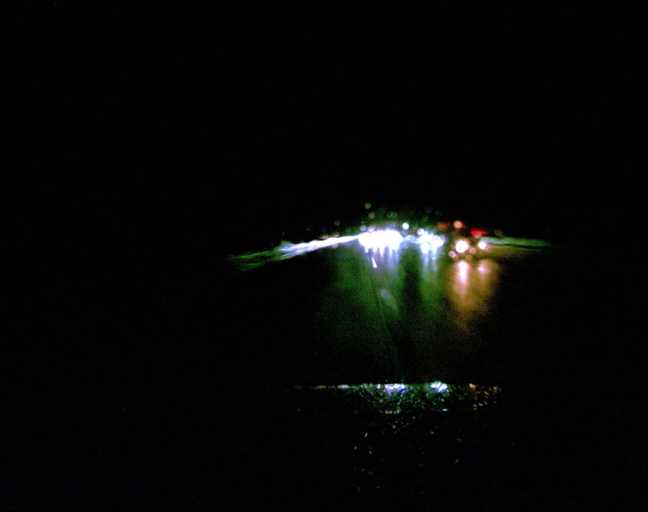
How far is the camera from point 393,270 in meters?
12.7

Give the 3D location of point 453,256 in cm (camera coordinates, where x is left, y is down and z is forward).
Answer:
(-873, 5, 1861)

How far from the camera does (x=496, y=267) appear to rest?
40.1 feet

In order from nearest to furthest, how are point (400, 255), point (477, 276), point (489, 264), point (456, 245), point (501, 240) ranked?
point (477, 276), point (489, 264), point (456, 245), point (400, 255), point (501, 240)

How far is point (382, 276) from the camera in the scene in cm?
1108

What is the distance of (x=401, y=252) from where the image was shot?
23.3 meters

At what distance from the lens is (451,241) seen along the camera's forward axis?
19162 mm

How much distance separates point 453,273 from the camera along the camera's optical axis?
11.2 metres

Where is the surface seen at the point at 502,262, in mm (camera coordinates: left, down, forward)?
(-9208, 364, 14055)

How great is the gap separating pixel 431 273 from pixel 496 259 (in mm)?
6637

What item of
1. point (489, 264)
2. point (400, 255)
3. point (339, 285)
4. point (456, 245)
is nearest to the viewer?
point (339, 285)

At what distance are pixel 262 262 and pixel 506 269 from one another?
1041cm

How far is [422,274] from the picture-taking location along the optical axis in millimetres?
11154

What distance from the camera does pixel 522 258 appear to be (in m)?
15.9

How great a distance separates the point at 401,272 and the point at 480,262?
217 inches

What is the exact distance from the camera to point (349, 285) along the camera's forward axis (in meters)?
9.41

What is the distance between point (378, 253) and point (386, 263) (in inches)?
329

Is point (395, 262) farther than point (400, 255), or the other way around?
point (400, 255)

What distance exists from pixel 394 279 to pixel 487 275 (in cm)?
361

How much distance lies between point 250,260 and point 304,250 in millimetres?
10476

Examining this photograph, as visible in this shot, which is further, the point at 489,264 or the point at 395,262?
the point at 395,262

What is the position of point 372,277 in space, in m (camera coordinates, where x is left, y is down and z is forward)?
(-1.83, 0.81, 10.65)
